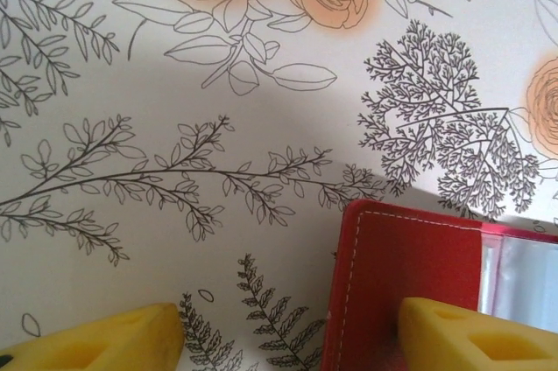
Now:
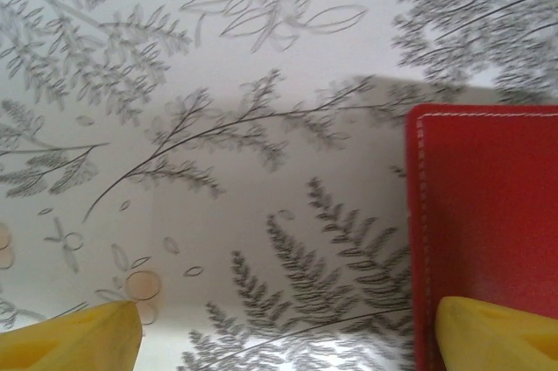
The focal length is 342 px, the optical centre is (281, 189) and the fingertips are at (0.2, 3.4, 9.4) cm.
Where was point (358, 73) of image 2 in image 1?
[317, 144]
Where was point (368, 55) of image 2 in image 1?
[330, 126]
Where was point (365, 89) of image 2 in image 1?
[321, 163]
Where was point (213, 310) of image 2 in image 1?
out of view
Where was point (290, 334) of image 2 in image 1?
out of view
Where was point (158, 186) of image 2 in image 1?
[29, 238]
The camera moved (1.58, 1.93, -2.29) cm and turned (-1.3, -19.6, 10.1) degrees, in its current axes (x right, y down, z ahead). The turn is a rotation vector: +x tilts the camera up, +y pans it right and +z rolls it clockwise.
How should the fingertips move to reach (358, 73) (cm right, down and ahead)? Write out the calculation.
Same point in image 1: (317, 144)
Lens distortion: small
Without the rotation = (317, 144) rotated by (1.3, 19.6, -10.1) degrees = (434, 114)
Parallax in x = 434 - 358 = 76 px
Pixels from centre = 434 - 281 = 153 px
Depth = (focal length * move right - pixels from centre * move ahead) / parallax = (342 * 1.58 - 153 * (-2.29)) / 76 = (540.36 - (-350.37)) / 76 = 890.73 / 76 = 11.7 cm
Right of the camera = (x - centre x) * depth / focal length = (358 - 281) * 11.7 / 342 = 2.6 cm
Down from the camera = (y - centre y) * depth / focal length = (73 - 189) * 11.7 / 342 = -4.0 cm
From the fingertips = (right, down, depth) - fingertips = (2.6, -4.0, 11.7) - (0.2, 3.4, 9.4) = (2.4, -7.4, 2.3) cm
Would closing now pinch that exact spot? no
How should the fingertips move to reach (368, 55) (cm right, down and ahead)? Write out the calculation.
Same point in image 1: (330, 126)
Lens distortion: small
Without the rotation = (330, 126) rotated by (1.3, 19.6, -10.1) degrees = (446, 91)
Parallax in x = 446 - 368 = 78 px
Pixels from centre = 446 - 281 = 165 px
Depth = (focal length * move right - pixels from centre * move ahead) / parallax = (342 * 1.58 - 165 * (-2.29)) / 78 = (540.36 - (-377.85)) / 78 = 918.21 / 78 = 11.8 cm
Right of the camera = (x - centre x) * depth / focal length = (368 - 281) * 11.8 / 342 = 3.0 cm
Down from the camera = (y - centre y) * depth / focal length = (55 - 189) * 11.8 / 342 = -4.6 cm
From the fingertips = (right, down, depth) - fingertips = (3.0, -4.6, 11.8) - (0.2, 3.4, 9.4) = (2.8, -8.0, 2.4) cm
Would closing now pinch that exact spot? no
